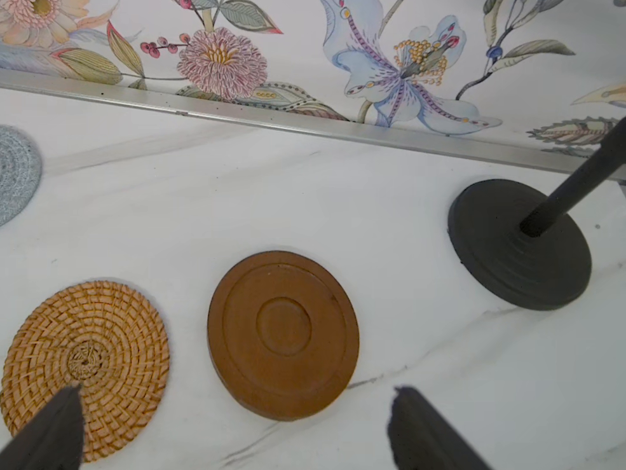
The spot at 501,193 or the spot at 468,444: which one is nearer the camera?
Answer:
The spot at 468,444
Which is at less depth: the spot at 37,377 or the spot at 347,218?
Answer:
The spot at 37,377
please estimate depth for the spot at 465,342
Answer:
About 36 cm
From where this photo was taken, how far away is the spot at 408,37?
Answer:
About 39 cm
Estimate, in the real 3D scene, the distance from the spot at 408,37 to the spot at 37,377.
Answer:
About 39 cm
